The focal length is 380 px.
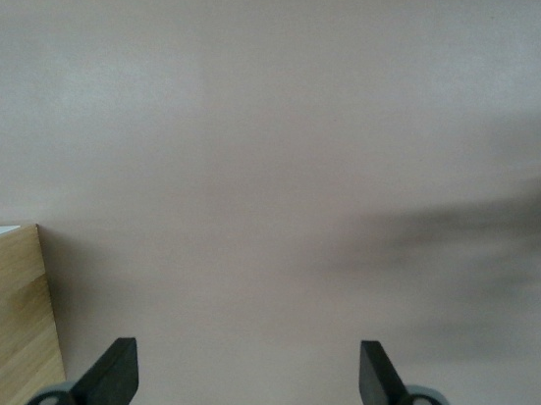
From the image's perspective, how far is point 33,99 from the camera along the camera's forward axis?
0.52 meters

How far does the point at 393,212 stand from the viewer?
529 mm

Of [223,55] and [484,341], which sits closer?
[223,55]

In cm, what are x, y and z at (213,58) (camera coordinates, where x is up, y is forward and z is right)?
(18.8, 49.9, -7.4)

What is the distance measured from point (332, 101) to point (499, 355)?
1.507 feet

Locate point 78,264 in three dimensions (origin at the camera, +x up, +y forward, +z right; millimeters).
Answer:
(-91, 558, -282)

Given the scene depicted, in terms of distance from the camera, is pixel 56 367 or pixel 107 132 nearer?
pixel 107 132

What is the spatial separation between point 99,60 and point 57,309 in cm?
36.9

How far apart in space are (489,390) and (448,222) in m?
0.29

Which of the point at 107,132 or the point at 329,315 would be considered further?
the point at 329,315

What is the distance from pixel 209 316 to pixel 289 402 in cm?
19.1

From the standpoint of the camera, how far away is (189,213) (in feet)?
1.77

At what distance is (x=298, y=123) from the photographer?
0.51 metres

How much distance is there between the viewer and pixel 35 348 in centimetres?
53.7

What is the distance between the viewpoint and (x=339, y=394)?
0.59m

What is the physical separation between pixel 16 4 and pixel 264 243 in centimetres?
44.9

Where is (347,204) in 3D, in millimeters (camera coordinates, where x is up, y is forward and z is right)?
(-3, 529, 107)

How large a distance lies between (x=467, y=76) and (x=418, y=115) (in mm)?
79

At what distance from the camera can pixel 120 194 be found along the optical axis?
53.6cm

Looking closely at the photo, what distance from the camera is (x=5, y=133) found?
52.6 cm

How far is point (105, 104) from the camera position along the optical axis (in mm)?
514
